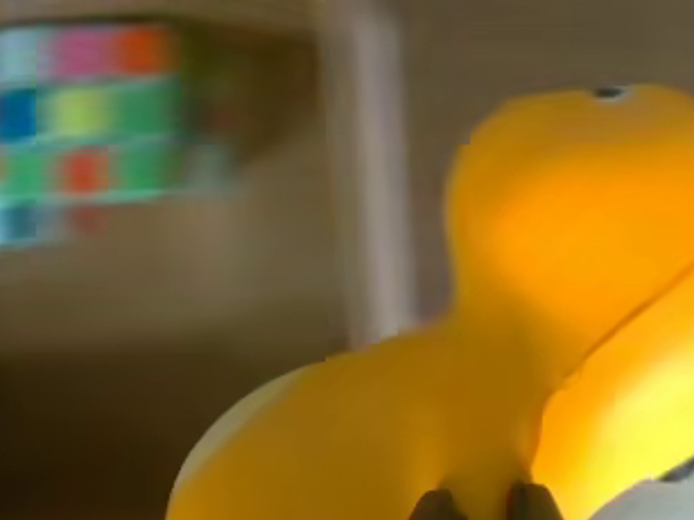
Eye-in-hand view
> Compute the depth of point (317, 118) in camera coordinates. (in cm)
Roughly 30.1 centimetres.
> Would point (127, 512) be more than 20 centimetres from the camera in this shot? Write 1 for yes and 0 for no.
1
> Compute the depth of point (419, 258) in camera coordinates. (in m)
About 0.304 metres from the camera.
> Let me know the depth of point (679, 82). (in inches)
The camera is 11.1 inches from point (679, 82).
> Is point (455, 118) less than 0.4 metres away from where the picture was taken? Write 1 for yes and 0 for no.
1
